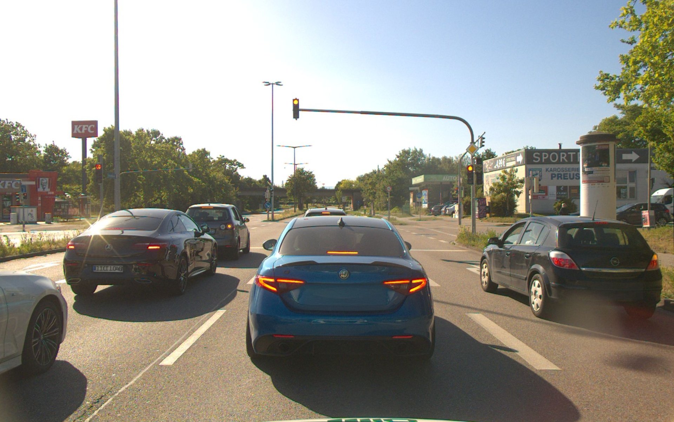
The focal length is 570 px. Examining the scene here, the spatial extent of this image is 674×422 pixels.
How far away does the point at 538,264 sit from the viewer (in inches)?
334

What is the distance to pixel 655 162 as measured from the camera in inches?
665

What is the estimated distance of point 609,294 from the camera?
761 cm

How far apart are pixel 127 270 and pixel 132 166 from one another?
217 feet

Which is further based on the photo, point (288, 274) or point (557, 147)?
point (557, 147)

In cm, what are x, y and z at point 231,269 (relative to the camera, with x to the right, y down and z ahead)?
(-271, 145, 1388)

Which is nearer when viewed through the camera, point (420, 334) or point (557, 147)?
point (420, 334)

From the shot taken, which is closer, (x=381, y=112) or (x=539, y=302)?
(x=539, y=302)

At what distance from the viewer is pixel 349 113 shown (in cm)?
2508

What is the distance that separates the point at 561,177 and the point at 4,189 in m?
66.9

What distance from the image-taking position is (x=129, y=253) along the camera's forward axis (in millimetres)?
8920

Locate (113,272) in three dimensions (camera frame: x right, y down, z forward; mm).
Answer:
(-3583, 963, 8867)

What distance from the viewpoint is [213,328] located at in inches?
284

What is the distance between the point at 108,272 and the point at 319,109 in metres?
17.2

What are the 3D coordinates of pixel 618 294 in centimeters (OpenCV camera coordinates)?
(372, 111, 762)

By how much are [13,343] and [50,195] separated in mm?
74424

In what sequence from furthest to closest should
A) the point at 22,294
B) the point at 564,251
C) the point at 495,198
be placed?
the point at 495,198 > the point at 564,251 > the point at 22,294

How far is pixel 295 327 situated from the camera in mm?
4940

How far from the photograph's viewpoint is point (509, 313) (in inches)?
336

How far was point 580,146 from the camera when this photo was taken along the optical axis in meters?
23.4

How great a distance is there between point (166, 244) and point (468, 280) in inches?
260

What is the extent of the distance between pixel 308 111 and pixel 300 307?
20.7 metres

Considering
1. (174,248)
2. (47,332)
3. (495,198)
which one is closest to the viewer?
(47,332)
